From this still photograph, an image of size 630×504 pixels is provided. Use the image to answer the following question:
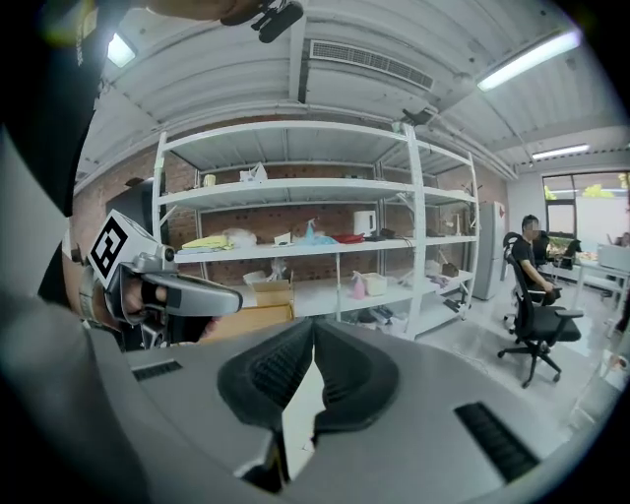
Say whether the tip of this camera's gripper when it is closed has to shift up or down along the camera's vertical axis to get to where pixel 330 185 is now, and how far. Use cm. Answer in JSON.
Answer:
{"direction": "up", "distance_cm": 44.2}

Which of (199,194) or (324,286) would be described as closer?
(199,194)

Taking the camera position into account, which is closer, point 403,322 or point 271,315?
point 271,315

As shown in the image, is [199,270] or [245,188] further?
[199,270]

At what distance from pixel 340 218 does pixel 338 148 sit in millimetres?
685

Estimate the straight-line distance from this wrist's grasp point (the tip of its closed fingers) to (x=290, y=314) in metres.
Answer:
0.801

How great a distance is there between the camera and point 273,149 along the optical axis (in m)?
1.098

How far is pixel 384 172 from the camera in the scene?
1542 millimetres

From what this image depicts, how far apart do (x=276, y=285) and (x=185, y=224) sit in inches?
54.37

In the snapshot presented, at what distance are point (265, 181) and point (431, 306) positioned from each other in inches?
81.42

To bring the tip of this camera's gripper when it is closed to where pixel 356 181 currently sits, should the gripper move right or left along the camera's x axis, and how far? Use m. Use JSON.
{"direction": "right", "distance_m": 0.264}

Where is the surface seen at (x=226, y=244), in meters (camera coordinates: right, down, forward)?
(-0.638, -0.027, 0.963)

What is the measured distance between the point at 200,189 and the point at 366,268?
5.537 ft

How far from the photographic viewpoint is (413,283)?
3.448 feet

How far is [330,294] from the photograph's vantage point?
3.848 ft

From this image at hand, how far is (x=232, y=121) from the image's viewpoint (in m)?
1.264

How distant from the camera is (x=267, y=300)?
0.885m

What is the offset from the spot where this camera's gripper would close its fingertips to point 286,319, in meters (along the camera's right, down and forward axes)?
(-0.160, 0.342, 0.667)

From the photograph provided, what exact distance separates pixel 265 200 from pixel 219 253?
0.633m

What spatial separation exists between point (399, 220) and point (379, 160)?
72.8 cm

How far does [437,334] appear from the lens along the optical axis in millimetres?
1179

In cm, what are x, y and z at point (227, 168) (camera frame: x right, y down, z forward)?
(-90.1, -80.7, 127.2)

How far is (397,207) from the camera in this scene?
64.25 inches

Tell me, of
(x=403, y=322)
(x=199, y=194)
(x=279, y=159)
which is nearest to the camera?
(x=199, y=194)

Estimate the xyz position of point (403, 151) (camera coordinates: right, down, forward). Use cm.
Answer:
(80.5, -91.2, 113.4)

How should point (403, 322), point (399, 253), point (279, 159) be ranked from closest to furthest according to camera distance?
1. point (403, 322)
2. point (279, 159)
3. point (399, 253)

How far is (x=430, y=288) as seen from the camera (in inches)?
42.89
